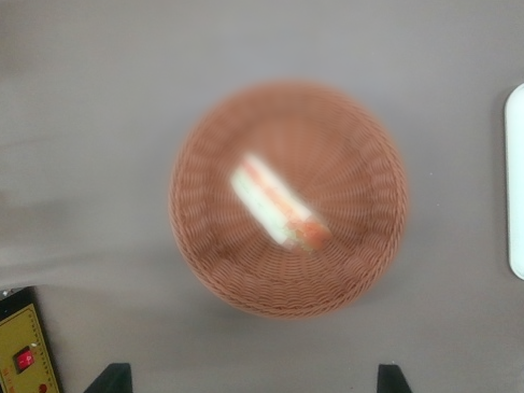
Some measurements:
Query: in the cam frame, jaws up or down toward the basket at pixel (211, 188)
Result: up
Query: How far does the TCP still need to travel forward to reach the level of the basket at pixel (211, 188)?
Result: 40.5 cm
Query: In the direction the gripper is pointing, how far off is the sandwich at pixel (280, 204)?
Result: 31.1 cm
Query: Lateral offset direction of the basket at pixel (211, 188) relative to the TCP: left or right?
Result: left
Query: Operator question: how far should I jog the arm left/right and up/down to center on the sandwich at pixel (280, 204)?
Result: 0.4 cm right and 3.8 cm up
